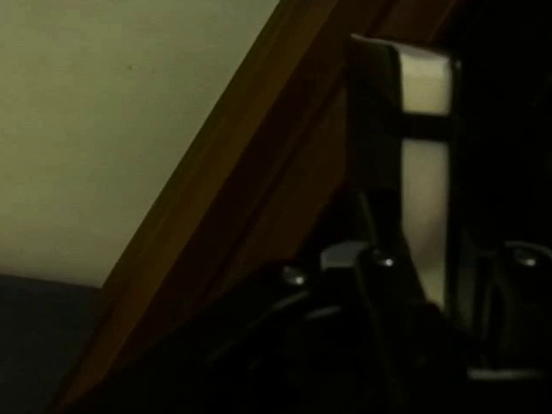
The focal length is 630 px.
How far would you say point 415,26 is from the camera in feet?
1.02

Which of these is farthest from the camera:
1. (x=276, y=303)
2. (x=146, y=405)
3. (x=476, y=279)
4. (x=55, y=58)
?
(x=55, y=58)

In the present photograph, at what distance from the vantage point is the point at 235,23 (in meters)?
0.29

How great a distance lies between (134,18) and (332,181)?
0.412 ft

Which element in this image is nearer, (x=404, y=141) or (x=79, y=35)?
(x=404, y=141)

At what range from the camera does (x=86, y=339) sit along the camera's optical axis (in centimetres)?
32.2

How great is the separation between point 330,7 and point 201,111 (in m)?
0.08

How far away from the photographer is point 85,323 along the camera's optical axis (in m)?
0.32

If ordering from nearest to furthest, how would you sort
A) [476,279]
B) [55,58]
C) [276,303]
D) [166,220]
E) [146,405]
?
[146,405] → [276,303] → [476,279] → [55,58] → [166,220]

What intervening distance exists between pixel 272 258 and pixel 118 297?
7.9 cm

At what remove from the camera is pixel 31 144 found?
0.851ft

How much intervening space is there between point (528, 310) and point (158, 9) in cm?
20.5

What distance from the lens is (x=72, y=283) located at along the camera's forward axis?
12.16 inches

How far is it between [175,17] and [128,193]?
86 millimetres

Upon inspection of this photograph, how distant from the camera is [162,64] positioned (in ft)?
0.91

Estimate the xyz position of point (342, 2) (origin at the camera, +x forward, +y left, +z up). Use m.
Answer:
(0.290, -0.031, 0.096)

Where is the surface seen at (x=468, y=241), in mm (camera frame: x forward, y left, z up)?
(141, -43, -8)

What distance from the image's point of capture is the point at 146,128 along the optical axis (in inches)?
11.36

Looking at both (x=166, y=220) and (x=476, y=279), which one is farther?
(x=166, y=220)

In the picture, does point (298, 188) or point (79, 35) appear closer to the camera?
point (79, 35)

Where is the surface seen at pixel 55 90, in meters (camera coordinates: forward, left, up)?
(0.254, 0.088, 0.047)

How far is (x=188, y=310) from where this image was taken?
0.34 meters

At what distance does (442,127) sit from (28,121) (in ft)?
0.57
